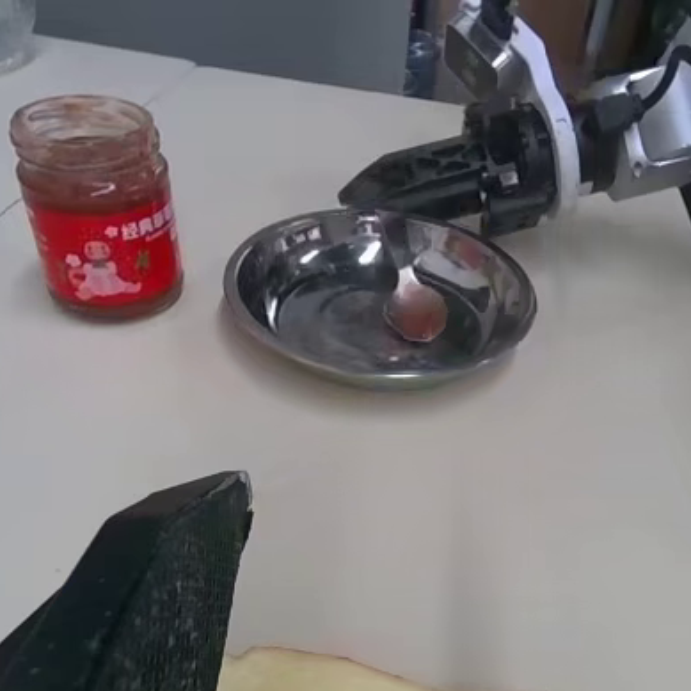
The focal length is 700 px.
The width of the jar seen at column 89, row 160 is 5.5 centimeters.
